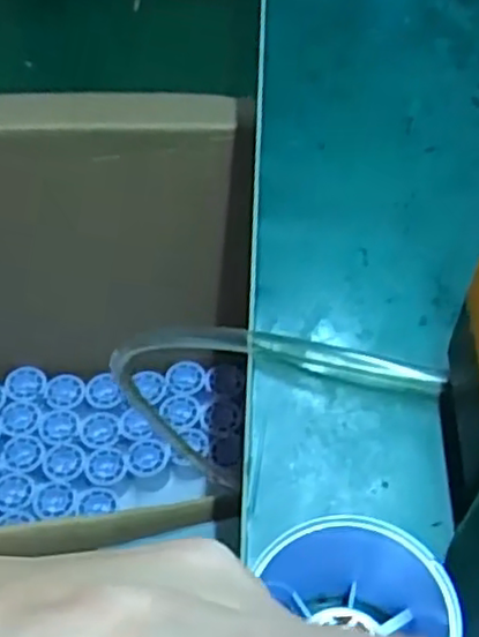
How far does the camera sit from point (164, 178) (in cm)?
87.8

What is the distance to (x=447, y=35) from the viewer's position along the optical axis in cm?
40.3

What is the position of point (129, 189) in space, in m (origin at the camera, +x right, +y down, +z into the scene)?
(-0.118, -0.137, 0.889)

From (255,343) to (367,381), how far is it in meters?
0.04

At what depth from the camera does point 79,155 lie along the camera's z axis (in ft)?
2.80

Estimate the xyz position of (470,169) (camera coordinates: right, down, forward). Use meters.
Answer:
(0.100, -0.064, 0.342)

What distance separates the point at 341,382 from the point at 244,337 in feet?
0.13

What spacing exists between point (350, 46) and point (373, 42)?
1.3cm

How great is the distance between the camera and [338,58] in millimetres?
395

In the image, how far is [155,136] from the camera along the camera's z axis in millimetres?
845

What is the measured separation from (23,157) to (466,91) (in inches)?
23.23

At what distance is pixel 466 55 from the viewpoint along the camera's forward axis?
39.2cm

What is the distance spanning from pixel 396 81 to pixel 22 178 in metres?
0.58

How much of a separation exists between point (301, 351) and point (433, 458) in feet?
0.20

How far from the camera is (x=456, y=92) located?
14.85 inches

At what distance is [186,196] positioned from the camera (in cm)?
89.2

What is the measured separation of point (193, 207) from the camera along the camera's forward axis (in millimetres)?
901

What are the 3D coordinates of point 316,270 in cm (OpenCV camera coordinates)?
(3.1, -1.8, 31.2)
